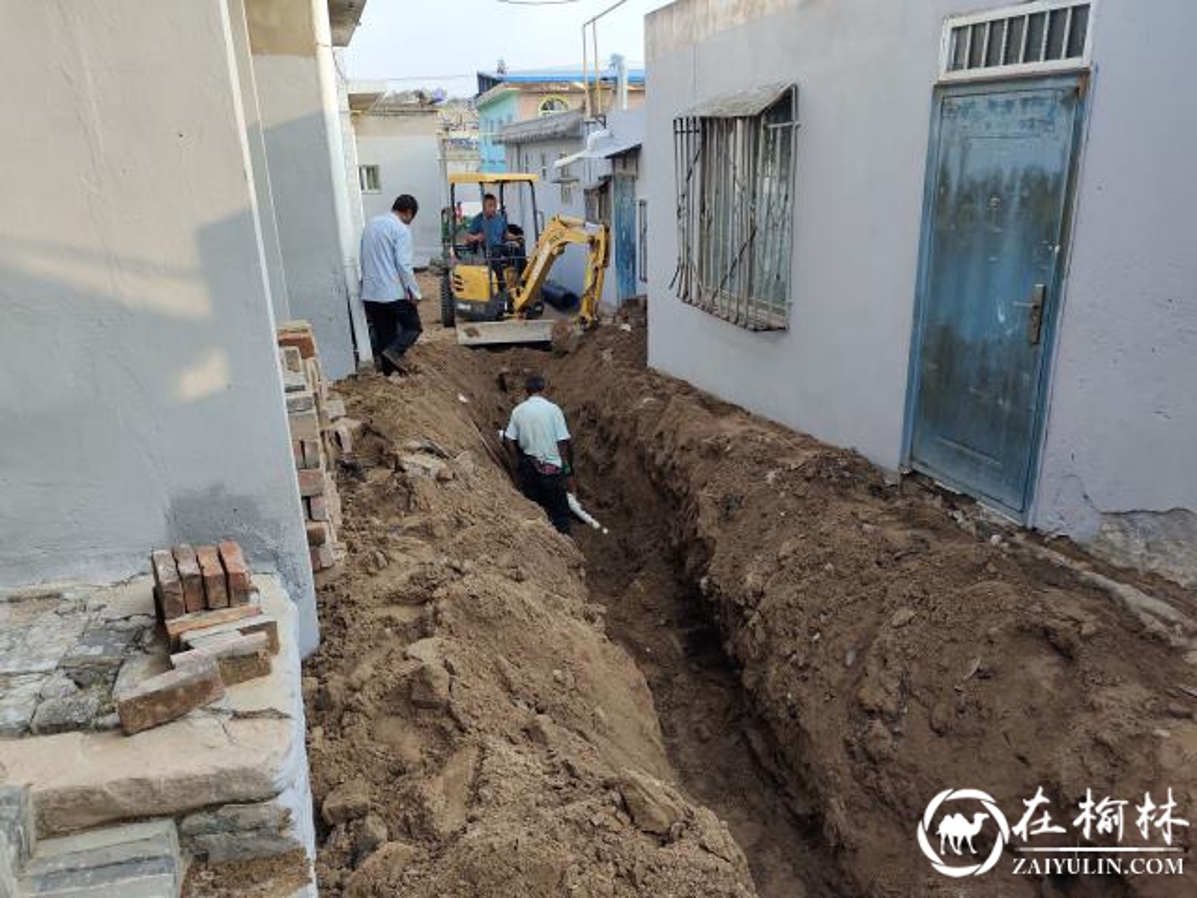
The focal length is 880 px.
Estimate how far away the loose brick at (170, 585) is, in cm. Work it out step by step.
Edges: (163, 549), (173, 619)
Physical size ≈ 24.0 cm
Size in pixels = √((173 − 163)² + (619 − 549)²) = 71 px
Distance = focal length × physical size / size in pixels = 880 × 24.0 / 71 = 297.5 cm
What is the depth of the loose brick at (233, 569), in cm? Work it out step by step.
Edges: (229, 540), (243, 605)
Physical size ≈ 23.1 cm
Size in pixels = √((243 − 229)² + (605 − 540)²) = 66 px
Distance = focal length × physical size / size in pixels = 880 × 23.1 / 66 = 308.0 cm
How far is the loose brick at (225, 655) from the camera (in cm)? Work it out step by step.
Edges: (173, 668), (268, 640)
Physical size ≈ 32.0 cm
Size in pixels = √((268 − 173)² + (668 − 640)²) = 99 px
Distance = focal length × physical size / size in pixels = 880 × 32.0 / 99 = 284.4 cm
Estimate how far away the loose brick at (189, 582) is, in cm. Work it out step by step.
Edges: (183, 544), (197, 612)
Physical size ≈ 23.5 cm
Size in pixels = √((197 − 183)² + (612 − 544)²) = 69 px
Distance = focal length × physical size / size in pixels = 880 × 23.5 / 69 = 299.7 cm
